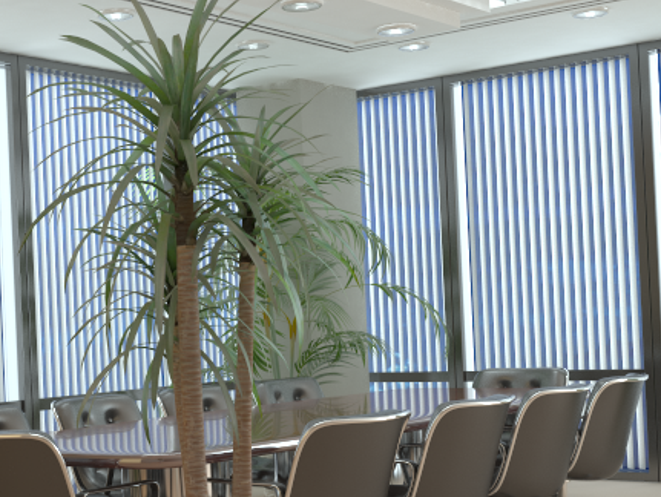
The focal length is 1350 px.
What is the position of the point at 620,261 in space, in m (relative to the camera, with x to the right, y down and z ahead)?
(2.03, 0.10, 9.92)

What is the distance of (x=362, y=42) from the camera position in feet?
29.7

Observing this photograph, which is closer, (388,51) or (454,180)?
(388,51)

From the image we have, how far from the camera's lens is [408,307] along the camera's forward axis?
10840mm

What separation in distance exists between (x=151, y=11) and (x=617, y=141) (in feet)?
12.3

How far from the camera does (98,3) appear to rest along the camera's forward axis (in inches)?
296

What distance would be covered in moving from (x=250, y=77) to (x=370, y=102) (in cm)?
136

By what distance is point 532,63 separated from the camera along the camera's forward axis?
10.2m

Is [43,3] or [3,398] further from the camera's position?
[3,398]

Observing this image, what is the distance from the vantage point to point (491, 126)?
10533 millimetres

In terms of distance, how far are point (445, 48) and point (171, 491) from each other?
4.69 meters

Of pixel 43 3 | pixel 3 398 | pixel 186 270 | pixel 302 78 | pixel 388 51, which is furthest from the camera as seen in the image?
pixel 302 78

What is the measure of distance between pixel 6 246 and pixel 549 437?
12.8 ft

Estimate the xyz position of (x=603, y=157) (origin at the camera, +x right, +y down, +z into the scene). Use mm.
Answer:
(1927, -644, 10015)

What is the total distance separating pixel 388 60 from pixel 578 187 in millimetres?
1683

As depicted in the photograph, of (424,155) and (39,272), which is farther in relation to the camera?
(424,155)

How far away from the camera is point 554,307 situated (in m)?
10.2

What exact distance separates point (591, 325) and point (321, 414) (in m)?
3.81

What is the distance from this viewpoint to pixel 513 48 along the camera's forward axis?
31.7 ft

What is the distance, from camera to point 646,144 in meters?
9.72

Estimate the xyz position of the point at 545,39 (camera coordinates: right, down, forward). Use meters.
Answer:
(1.42, -1.40, 9.41)

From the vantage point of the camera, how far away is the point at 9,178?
28.4 ft

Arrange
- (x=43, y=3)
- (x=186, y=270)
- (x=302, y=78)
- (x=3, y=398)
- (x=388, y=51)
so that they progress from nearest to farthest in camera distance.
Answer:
1. (x=186, y=270)
2. (x=43, y=3)
3. (x=3, y=398)
4. (x=388, y=51)
5. (x=302, y=78)
